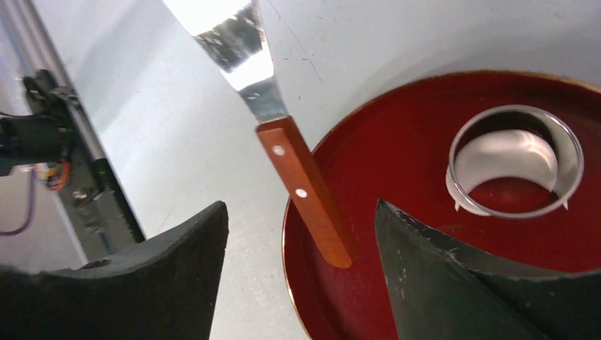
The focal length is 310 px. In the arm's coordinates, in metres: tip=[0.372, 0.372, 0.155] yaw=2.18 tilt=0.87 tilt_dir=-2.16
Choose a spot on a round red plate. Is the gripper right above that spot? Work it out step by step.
Round red plate: pixel (383, 152)
Where the gripper would land: (318, 198)
Gap right in the picture: about 0.018 m
Gap up in the picture: about 0.022 m
Picture right, in the arm's axes = (cos(yaw), sin(yaw)) = (cos(2.18), sin(2.18)) = (-0.572, 0.820)
Picture up, in the arm's axes = (-sin(yaw), cos(yaw)) = (-0.820, -0.572)
Move = gap right * picture right + gap up * picture up = 0.018 * (-0.572, 0.820) + 0.022 * (-0.820, -0.572) = (-0.028, 0.002) m
Target = tip + move = (0.372, 0.372) + (-0.028, 0.002) = (0.344, 0.374) m
Length of the move = sqrt((-0.028)^2 + 0.002^2) = 0.028 m
Lined up (within 0.02 m)? 0.028 >= 0.02, so no
